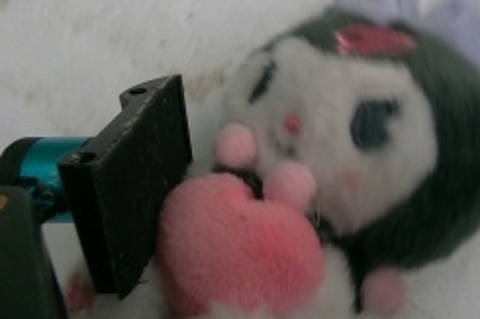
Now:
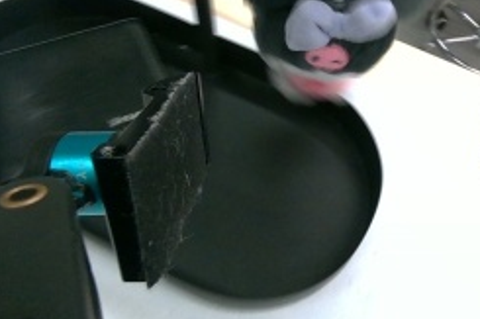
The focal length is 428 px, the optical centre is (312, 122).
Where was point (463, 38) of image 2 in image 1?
out of view
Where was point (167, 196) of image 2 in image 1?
on the gripper
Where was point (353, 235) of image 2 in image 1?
out of view
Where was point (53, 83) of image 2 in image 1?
out of view
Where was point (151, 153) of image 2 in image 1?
on the gripper
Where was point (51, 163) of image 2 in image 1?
on the gripper
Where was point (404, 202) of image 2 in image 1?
out of view
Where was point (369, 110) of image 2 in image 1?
out of view
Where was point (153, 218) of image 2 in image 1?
on the gripper
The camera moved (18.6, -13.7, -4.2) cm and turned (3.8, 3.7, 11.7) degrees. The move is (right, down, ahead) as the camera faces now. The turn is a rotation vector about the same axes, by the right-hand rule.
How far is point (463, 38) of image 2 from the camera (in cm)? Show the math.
Match in image 1: out of view, so can't triangulate
Estimated depth ~ 122.4 cm
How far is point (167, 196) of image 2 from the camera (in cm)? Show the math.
Match in image 1: it moves with the camera, so can't triangulate
Estimated depth ~ 8.7 cm
